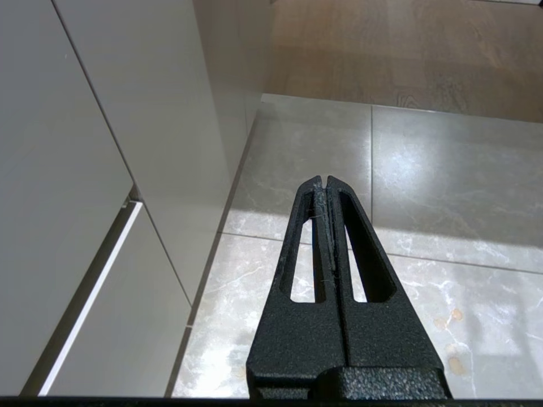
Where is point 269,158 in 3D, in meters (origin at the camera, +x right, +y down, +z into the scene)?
(-0.004, -0.136, 1.127)

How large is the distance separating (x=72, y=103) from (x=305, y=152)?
2.890 feet

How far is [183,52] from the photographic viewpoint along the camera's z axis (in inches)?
20.27

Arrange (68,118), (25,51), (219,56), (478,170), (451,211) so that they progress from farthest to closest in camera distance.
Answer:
(478,170)
(451,211)
(219,56)
(68,118)
(25,51)

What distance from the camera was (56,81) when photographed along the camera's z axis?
288 millimetres

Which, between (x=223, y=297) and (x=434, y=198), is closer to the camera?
(x=223, y=297)

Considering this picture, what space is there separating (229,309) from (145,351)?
312 mm

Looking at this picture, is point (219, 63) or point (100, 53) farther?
point (219, 63)

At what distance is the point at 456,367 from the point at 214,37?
30.82 inches

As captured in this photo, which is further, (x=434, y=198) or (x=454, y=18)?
(x=454, y=18)

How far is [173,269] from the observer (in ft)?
1.918

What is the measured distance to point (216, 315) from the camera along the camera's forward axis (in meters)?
0.811

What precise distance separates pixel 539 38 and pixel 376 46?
2.679ft

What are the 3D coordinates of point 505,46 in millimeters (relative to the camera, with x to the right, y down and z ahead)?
(1074, -724, 1634)

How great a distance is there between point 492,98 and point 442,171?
514 mm

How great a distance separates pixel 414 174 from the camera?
1087mm

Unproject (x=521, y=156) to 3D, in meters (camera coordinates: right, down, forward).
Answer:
(0.804, -0.152, 1.137)

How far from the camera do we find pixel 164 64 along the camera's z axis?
0.465 m

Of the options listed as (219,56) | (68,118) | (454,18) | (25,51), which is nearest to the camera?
(25,51)

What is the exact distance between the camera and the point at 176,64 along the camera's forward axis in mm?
499

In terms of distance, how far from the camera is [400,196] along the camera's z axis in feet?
3.375

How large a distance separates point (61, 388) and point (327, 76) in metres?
1.367

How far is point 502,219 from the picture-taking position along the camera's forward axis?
0.972 meters
